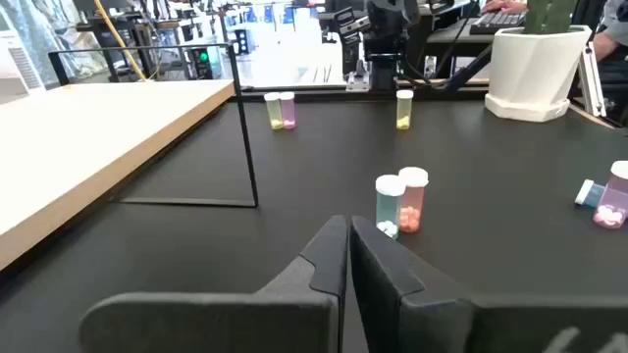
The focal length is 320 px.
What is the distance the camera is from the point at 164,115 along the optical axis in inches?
9.39

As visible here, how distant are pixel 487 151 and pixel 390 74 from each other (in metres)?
0.303

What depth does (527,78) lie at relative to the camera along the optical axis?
1.700 feet

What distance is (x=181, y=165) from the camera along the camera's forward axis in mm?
499

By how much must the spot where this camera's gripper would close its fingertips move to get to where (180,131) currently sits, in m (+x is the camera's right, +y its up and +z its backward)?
(-0.109, 0.053, -0.119)

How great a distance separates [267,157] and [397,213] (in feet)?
0.854

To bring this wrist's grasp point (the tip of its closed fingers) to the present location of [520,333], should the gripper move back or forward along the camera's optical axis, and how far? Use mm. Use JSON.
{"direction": "back", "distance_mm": 75}

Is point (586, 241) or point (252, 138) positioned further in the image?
point (252, 138)

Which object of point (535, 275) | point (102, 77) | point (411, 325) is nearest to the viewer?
point (411, 325)

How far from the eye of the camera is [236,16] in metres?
4.961

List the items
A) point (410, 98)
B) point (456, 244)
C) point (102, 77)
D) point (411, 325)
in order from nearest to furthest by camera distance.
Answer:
point (411, 325), point (456, 244), point (410, 98), point (102, 77)

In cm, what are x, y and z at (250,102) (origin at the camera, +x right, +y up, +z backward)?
(-15.5, 18.2, -74.8)

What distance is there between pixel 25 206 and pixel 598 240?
1.415 ft

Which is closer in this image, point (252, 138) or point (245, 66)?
point (252, 138)

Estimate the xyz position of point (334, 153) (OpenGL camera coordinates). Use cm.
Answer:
(2.7, 4.1, -49.7)

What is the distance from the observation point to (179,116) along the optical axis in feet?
0.764

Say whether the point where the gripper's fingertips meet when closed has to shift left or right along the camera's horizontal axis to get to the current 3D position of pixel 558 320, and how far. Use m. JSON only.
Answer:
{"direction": "right", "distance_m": 0.016}

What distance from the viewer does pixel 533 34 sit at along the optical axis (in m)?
0.512

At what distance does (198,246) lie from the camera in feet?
1.092

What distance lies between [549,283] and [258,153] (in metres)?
0.404

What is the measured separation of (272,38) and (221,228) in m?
5.283

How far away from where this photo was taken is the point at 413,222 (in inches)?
12.75

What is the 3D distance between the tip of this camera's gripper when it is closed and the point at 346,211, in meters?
0.261

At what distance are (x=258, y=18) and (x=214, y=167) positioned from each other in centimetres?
518.4

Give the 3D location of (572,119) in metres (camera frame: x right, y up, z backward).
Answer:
(0.447, 0.106, -0.549)

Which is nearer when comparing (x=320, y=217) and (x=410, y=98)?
(x=320, y=217)

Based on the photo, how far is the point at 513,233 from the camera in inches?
12.43
